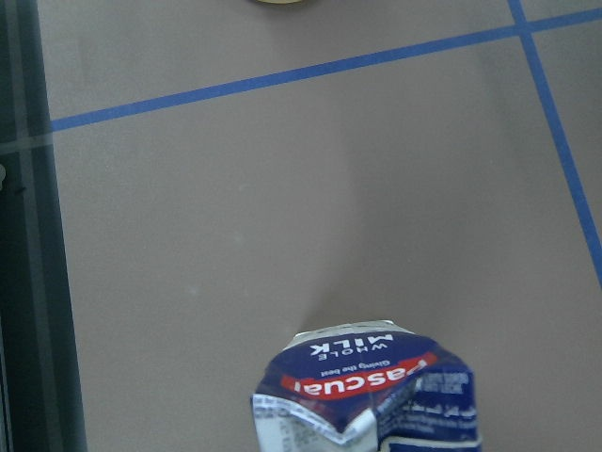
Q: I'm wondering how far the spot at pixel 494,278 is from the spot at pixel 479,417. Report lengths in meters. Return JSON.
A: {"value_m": 0.100}
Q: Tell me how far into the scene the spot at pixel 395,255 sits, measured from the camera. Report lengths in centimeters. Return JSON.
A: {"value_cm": 33.0}
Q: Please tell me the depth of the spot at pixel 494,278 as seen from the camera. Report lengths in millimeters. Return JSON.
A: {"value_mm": 326}
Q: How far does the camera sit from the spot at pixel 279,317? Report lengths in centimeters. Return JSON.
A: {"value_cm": 32.4}
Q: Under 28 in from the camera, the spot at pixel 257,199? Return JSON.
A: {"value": true}
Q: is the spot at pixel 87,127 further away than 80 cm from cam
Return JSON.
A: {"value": false}
